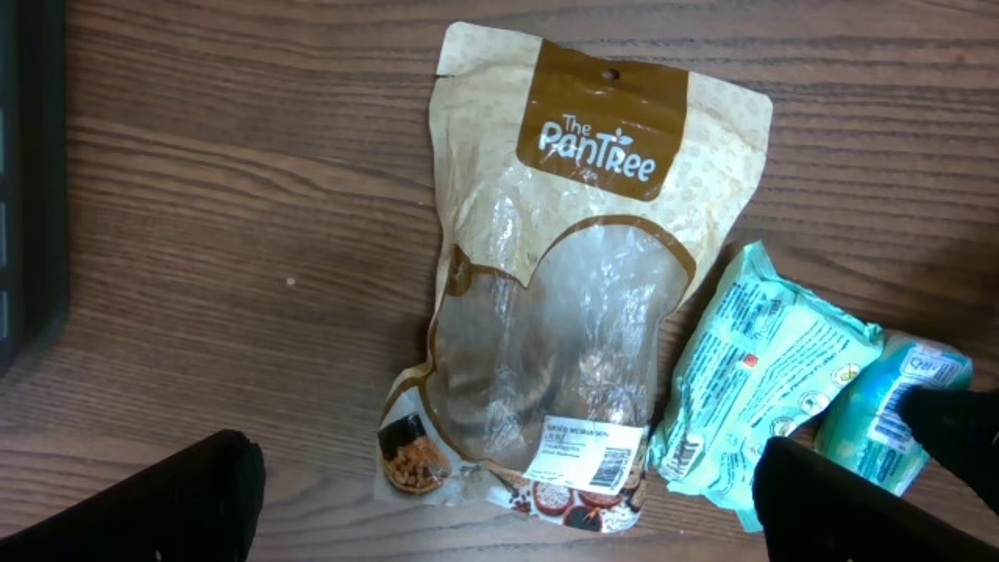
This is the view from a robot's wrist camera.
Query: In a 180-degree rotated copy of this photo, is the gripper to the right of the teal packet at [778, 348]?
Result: yes
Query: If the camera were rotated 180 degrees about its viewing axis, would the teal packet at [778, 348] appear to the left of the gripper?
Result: yes
